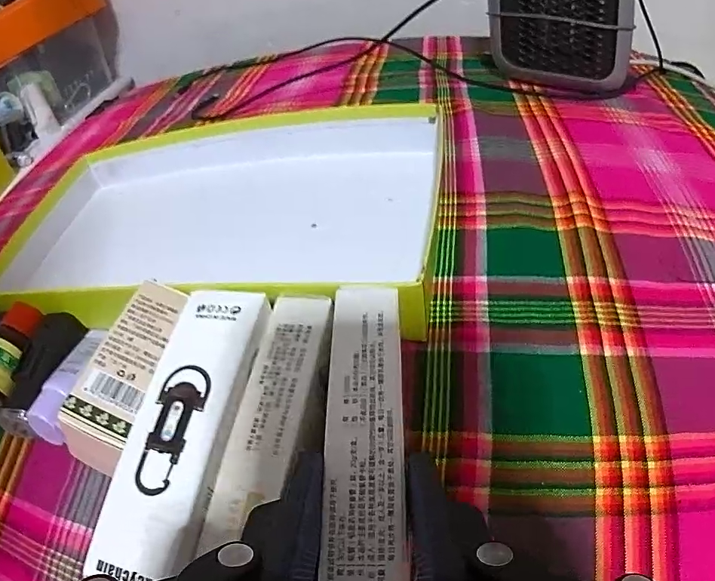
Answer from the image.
Does the spot at column 713, row 140 fall at a range of less than 10cm from the camera? (yes/no)
No.
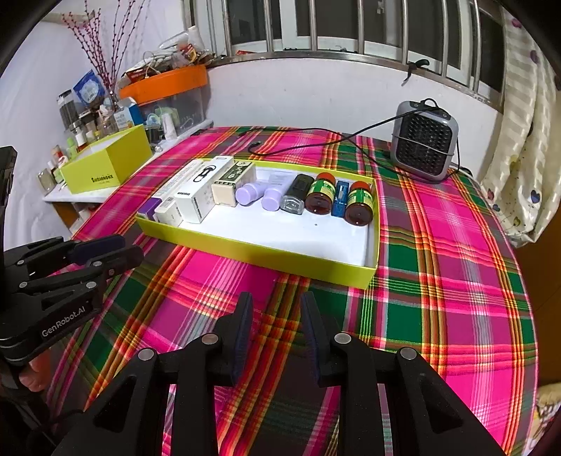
Does the spot at column 192, row 162 fall at a range of less than 40cm from the camera? (yes/no)
Yes.
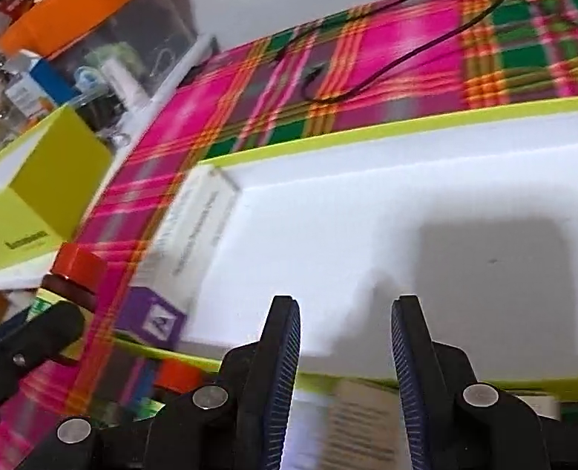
Does the spot at column 355, row 382 fall at a range of less than 32cm from the camera? (yes/no)
Yes.
